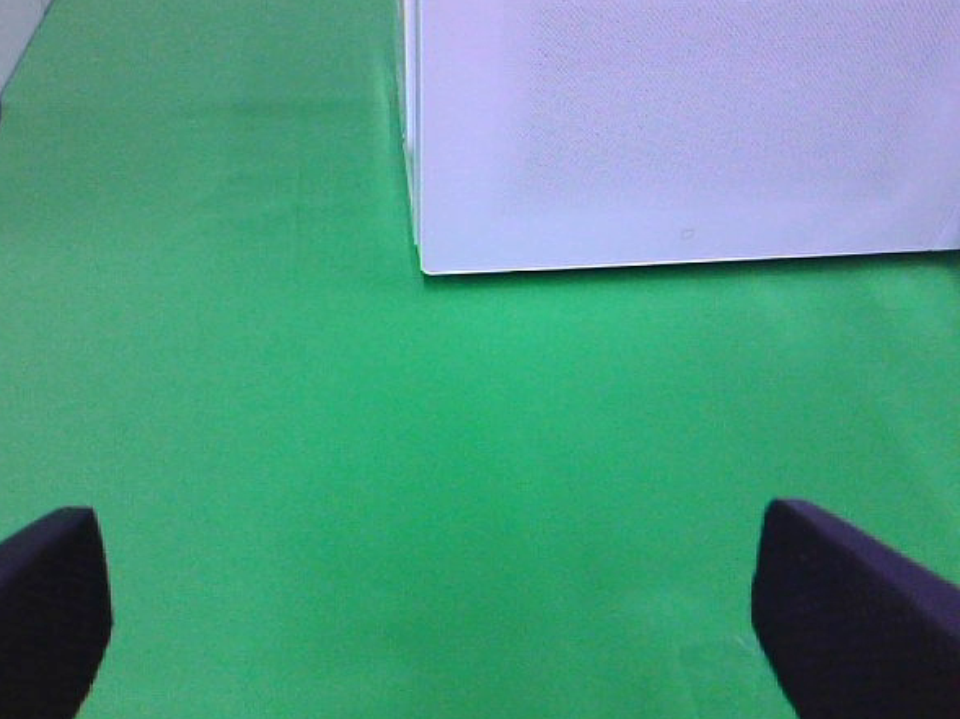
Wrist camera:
**Question:** How far must the arm move sideways so the gripper is aligned with the green cloth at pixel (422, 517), in mm?
**Answer:** 3 mm left

**Question:** Checking alignment with the white microwave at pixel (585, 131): does the arm go left or right?
**Answer:** right

**Question:** I want to know how far the white microwave is from the camera. Use mm.
**Answer:** 473 mm

**Question:** how far do the fingers have to go forward to get to the green cloth
Use mm.
**Answer:** 273 mm

